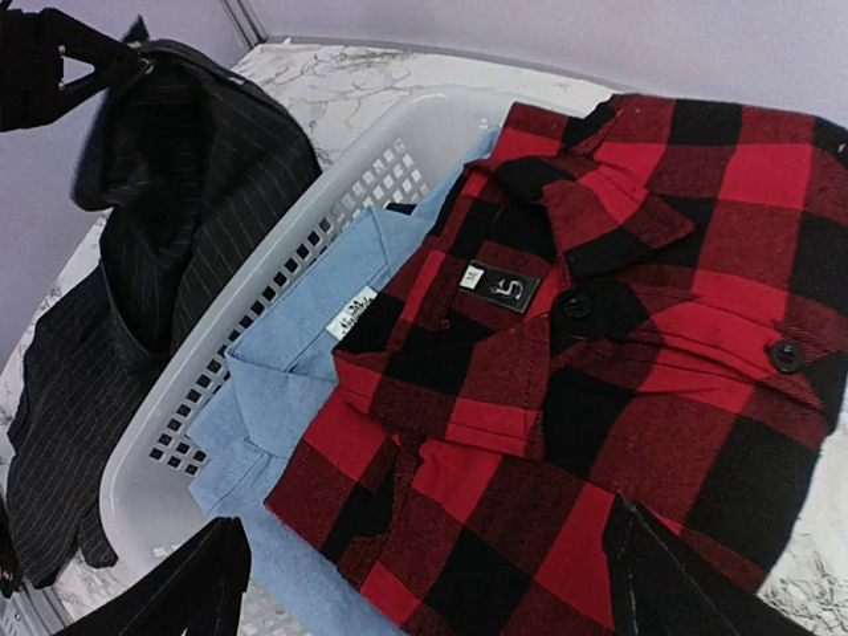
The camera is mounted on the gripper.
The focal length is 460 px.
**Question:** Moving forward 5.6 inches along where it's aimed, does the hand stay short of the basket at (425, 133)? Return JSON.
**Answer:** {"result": true}

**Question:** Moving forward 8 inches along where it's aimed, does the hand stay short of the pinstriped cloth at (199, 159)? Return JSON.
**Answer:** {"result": true}

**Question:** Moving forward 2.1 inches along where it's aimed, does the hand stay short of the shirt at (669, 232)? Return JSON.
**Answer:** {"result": true}

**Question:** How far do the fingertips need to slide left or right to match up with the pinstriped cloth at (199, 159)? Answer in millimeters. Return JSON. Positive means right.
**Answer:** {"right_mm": -152}

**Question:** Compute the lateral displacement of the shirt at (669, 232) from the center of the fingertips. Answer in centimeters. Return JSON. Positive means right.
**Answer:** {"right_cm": 10.2}

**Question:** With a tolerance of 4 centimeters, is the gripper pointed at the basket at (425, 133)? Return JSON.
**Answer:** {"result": false}

